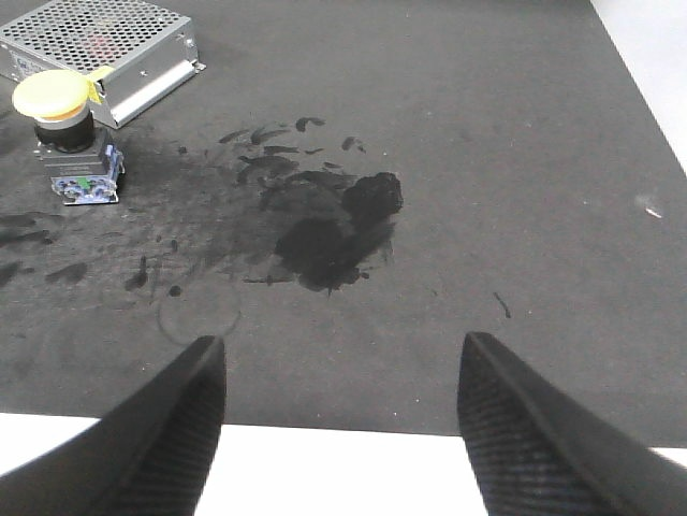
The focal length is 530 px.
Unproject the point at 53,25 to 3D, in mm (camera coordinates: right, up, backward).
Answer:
(-216, 162, -398)

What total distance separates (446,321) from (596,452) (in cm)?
22.1

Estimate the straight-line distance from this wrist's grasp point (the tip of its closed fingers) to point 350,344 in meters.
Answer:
0.163

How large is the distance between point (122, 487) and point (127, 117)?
0.366 m

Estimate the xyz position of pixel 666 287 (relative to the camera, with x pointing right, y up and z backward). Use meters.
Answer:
(0.188, -0.026, -0.312)

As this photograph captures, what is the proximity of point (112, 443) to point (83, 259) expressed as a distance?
0.866 ft

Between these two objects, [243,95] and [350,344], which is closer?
[350,344]

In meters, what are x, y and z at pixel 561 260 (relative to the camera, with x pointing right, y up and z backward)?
(0.132, -0.011, -0.322)

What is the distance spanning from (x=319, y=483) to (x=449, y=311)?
122 mm

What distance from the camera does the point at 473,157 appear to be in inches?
14.90

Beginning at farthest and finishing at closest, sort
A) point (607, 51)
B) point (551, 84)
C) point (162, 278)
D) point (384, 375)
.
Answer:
point (607, 51)
point (551, 84)
point (162, 278)
point (384, 375)

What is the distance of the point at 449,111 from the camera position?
412mm

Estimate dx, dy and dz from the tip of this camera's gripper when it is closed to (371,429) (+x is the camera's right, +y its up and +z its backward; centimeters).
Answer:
(1.4, -5.9, -13.4)

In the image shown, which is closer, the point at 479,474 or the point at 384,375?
the point at 479,474

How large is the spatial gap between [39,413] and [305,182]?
0.199 m

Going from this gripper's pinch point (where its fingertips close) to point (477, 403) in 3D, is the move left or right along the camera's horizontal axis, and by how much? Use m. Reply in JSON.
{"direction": "right", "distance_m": 0.027}

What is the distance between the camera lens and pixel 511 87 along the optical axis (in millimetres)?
434

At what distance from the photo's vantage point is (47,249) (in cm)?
31.4

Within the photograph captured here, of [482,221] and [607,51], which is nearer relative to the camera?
[482,221]

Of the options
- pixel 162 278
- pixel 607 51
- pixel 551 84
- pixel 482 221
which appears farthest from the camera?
pixel 607 51

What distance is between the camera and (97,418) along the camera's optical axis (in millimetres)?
250

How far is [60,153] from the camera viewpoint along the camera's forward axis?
0.309m

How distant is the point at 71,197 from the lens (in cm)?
33.4

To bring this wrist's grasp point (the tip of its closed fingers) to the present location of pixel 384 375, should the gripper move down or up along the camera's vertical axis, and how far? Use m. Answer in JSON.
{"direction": "down", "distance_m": 0.038}

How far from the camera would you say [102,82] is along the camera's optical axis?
360mm

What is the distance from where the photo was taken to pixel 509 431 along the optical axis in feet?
0.301

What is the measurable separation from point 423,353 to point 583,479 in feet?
0.709
